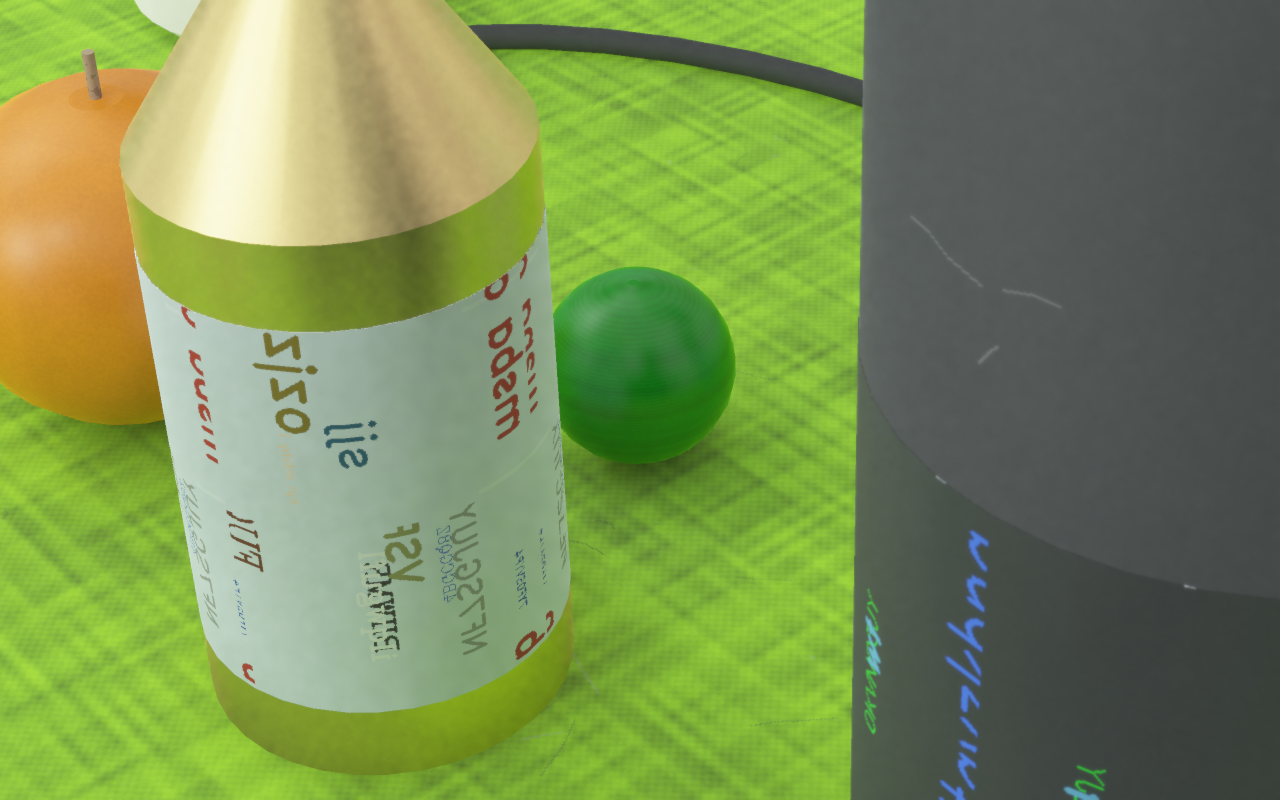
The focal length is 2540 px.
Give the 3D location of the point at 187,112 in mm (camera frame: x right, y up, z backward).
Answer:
(-70, 44, -390)

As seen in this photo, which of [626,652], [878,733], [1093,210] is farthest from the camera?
[626,652]

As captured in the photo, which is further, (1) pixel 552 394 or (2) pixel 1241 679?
(1) pixel 552 394

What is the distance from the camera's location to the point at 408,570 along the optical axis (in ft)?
1.385

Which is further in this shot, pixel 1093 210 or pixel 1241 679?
pixel 1241 679

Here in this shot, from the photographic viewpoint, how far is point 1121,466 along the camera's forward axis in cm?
23.9

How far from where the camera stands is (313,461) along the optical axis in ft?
1.337

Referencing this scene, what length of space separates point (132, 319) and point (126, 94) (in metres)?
0.048

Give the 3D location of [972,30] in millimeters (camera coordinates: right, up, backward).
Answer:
(30, 33, -227)

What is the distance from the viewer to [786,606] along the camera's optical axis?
1.577ft

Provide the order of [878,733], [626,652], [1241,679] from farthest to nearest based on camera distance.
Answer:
[626,652] > [878,733] > [1241,679]

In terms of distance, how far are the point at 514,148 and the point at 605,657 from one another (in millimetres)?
113

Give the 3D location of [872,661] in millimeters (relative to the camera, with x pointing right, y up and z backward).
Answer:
(26, -30, -289)

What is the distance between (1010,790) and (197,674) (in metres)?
0.235

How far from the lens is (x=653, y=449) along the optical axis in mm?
502

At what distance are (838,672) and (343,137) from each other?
0.146 meters

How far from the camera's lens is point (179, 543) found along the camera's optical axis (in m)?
0.503

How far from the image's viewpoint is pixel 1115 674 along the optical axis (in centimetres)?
25.3

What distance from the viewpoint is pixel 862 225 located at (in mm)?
266

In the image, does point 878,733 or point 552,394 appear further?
point 552,394

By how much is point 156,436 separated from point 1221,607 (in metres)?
0.330

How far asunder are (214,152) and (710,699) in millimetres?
141

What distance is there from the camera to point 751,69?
2.119 feet
